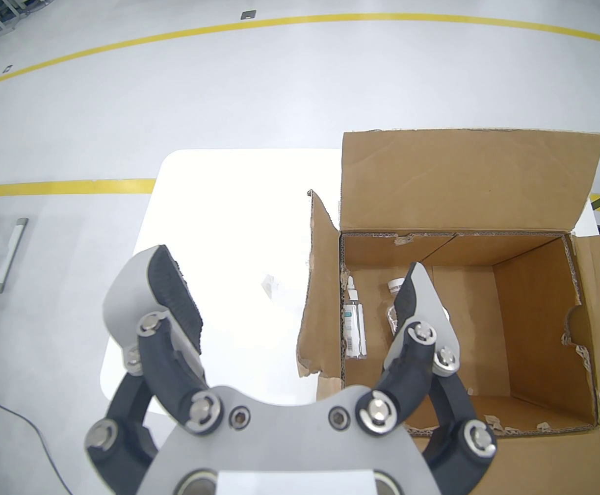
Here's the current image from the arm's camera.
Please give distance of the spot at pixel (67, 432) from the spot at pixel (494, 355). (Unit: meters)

approximately 1.651 m

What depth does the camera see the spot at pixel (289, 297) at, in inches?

approximately 18.0 in

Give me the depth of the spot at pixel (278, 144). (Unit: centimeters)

approximately 133.5 cm

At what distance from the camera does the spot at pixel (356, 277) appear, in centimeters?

approximately 45.6 cm

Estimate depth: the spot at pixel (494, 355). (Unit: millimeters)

approximately 387 mm

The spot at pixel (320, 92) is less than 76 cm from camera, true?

no

